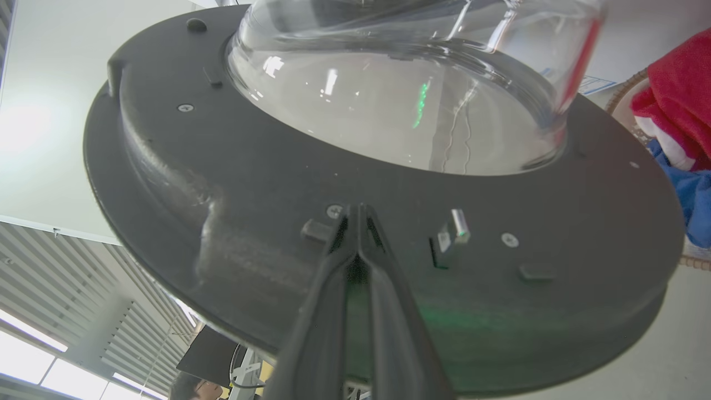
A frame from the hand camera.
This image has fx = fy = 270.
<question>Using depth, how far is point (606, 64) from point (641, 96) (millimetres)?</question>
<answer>Around 142 mm</answer>
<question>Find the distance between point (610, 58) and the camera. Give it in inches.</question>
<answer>Around 17 in</answer>
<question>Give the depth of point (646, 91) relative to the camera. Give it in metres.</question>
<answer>Around 0.34 m</answer>
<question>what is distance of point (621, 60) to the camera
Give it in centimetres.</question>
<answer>Around 42 cm</answer>
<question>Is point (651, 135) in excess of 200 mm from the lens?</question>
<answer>Yes</answer>
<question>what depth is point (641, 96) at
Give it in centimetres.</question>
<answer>Around 34 cm</answer>
